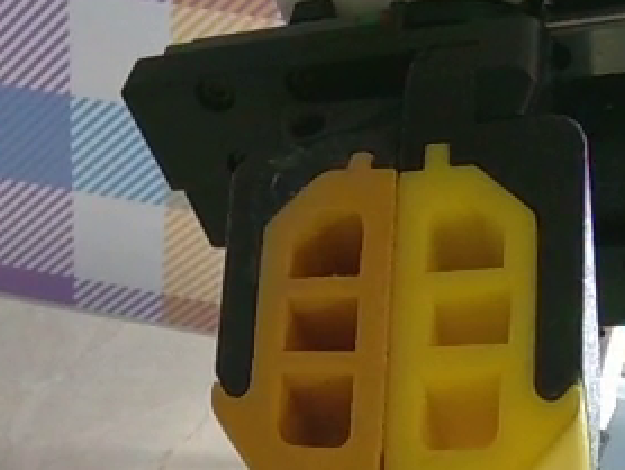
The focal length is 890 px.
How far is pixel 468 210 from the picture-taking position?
0.393ft

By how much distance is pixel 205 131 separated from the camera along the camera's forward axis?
155 mm

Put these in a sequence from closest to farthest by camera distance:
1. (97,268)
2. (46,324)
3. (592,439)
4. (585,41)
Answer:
(592,439) < (585,41) < (46,324) < (97,268)

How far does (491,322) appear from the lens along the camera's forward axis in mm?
115

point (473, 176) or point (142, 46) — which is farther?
point (142, 46)

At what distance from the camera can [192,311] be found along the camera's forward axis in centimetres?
84.9

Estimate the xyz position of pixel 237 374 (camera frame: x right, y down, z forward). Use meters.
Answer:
(-0.010, 0.019, 0.120)

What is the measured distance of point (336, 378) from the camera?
11.6 centimetres

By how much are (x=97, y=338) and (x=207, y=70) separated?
2.024 feet

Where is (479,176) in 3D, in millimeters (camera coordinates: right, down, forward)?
(23, -8, 121)

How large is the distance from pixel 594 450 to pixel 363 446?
33mm

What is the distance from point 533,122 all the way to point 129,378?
1.978 ft

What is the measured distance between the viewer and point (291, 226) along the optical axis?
0.127 metres

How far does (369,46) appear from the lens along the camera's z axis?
5.59 inches

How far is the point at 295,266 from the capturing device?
125mm

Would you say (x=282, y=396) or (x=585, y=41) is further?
(x=585, y=41)

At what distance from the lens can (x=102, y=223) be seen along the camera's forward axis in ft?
2.725

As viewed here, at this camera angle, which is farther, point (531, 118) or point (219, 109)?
point (219, 109)

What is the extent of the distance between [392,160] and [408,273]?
19 millimetres

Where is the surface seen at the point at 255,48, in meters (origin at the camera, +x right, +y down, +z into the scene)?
(-0.009, -0.030, 0.148)

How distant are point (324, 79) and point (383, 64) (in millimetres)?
10

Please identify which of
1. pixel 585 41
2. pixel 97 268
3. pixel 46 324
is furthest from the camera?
pixel 97 268

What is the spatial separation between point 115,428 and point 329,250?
21.08 inches
